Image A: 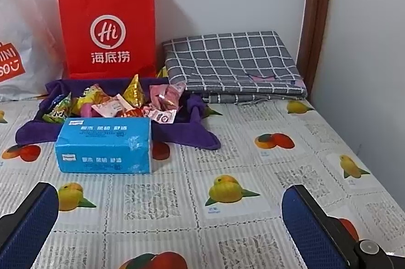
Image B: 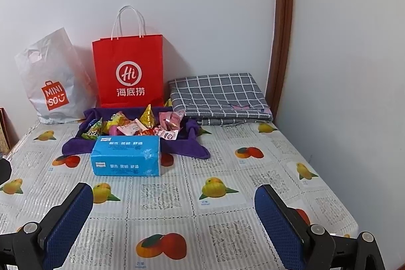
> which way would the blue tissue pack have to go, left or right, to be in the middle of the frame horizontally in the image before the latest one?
Right.
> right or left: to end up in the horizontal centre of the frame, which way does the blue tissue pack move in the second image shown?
Right.
